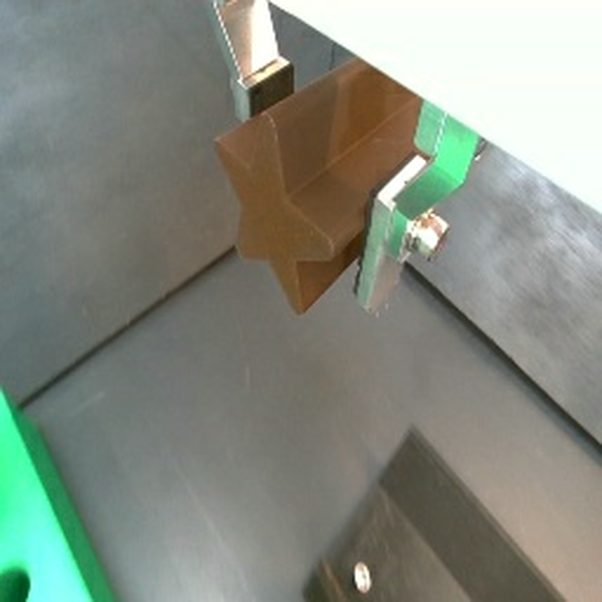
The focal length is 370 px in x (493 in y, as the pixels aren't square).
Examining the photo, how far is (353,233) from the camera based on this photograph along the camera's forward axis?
0.111m

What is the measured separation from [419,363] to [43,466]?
11.28 inches

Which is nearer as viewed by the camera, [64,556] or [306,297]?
[306,297]

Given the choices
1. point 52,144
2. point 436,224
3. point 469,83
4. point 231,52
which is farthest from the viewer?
point 52,144

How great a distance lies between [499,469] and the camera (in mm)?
282

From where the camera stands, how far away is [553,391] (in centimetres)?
30.1

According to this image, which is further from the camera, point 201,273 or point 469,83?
point 201,273

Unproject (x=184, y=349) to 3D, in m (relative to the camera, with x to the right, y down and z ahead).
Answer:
(-0.092, 0.029, 0.311)

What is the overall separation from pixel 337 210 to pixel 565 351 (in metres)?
0.285

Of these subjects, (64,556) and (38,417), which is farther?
(38,417)

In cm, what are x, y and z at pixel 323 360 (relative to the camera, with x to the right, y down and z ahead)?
(2.5, 3.7, 31.6)

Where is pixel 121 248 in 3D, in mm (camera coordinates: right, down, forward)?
(-143, -35, 303)

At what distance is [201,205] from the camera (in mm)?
338

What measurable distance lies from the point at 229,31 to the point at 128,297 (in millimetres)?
226

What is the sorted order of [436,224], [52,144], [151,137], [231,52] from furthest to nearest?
[151,137], [52,144], [231,52], [436,224]

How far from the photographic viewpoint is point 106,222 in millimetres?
296

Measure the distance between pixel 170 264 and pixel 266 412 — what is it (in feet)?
0.431

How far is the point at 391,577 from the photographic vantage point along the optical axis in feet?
0.776

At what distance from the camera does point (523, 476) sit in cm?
28.1

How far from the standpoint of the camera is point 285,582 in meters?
0.238

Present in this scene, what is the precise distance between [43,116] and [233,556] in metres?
0.273

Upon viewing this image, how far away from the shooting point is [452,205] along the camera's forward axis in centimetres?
34.5

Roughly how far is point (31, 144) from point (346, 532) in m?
0.306
